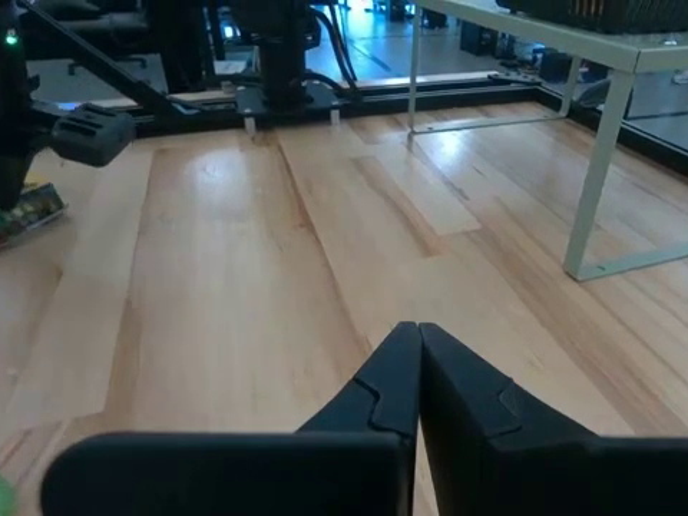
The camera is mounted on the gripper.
Q: Which is closer to the camera if you compare the spot at (238, 178) and the spot at (13, 476)?
A: The spot at (13, 476)
Q: Range to the spot at (452, 386) in millimeters?
A: 72 mm
Q: Range to the spot at (144, 214) in millimeters?
A: 416 mm
Q: Determine whether the spot at (336, 165) or the spot at (46, 369) is closer to the camera.
A: The spot at (46, 369)
